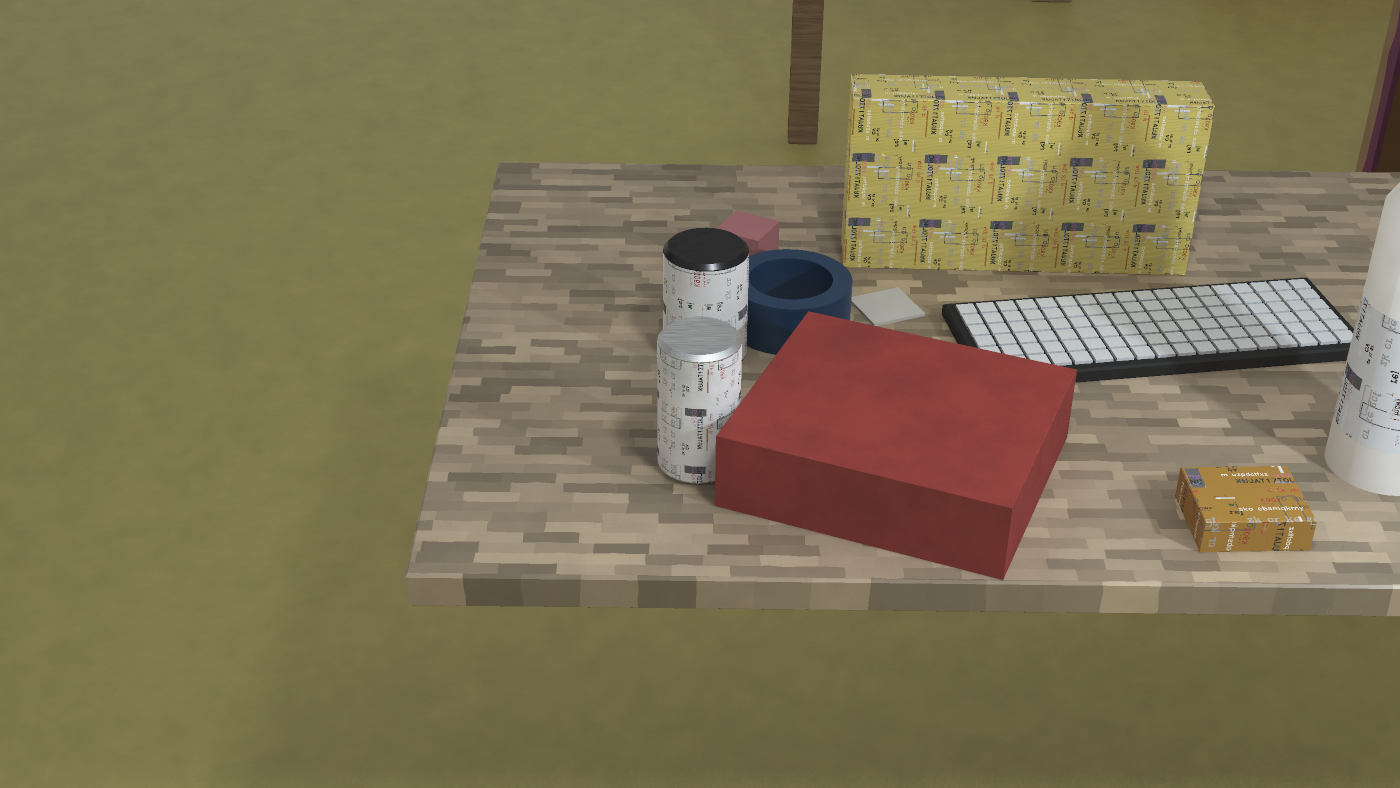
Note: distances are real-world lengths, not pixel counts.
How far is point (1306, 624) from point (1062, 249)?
2.906 ft

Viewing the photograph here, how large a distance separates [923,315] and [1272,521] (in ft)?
1.371

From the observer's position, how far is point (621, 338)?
1.644 m

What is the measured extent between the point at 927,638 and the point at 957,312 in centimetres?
78.3

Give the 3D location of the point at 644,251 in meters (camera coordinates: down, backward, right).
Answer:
(-0.140, -1.782, -0.054)

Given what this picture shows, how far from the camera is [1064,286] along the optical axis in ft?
5.683

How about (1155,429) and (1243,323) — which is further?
(1243,323)

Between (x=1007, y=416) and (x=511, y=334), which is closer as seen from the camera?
(x=1007, y=416)

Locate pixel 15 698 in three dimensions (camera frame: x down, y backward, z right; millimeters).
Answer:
(373, -2227, -838)

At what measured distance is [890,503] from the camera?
1.361m

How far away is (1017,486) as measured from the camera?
52.81 inches

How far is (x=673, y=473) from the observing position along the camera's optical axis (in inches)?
57.15

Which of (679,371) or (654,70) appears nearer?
(679,371)

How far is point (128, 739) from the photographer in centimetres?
216.9

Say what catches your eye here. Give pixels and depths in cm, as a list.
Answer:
- box [1245,509]: 138.5 cm

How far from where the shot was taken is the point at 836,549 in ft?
4.547

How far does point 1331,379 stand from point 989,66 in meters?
2.429

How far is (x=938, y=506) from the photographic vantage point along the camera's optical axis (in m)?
1.345
